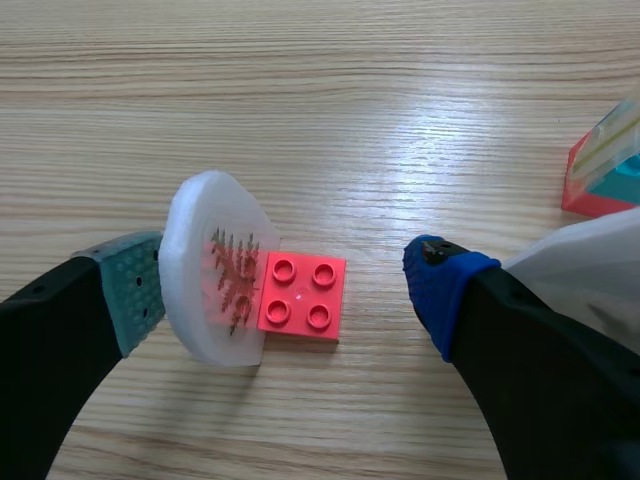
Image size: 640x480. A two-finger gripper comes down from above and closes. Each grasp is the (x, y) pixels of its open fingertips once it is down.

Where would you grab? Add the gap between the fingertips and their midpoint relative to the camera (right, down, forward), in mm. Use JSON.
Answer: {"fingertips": [[167, 206], [291, 224]], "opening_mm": 40, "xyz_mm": [-30, -7, 121]}

